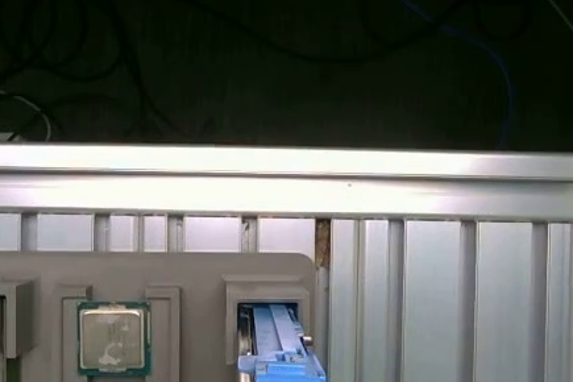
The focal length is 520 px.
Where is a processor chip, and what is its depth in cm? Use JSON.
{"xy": [113, 332], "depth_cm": 26.1}
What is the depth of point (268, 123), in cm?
111.1
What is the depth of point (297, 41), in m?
1.11
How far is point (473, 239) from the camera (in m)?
0.28
